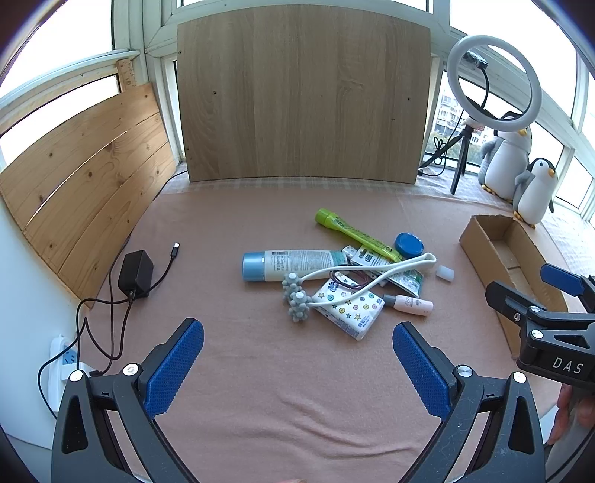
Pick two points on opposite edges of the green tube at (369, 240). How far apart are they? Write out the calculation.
True span: about 15.2 cm
Endpoints: (316, 213), (401, 256)
Span in pixels = sqrt((401 - 316)^2 + (256 - 213)^2) = 95 px
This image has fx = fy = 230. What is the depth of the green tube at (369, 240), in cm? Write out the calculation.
Distance from the camera = focal length * true span / span in pixels = 230 * 15.2 / 95 = 36.8 cm
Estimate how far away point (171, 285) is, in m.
0.30
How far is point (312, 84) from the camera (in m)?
0.36
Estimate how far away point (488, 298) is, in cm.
11.8
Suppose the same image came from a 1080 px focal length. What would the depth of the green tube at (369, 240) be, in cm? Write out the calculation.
Distance from the camera = focal length * true span / span in pixels = 1080 * 15.2 / 95 = 172.8 cm
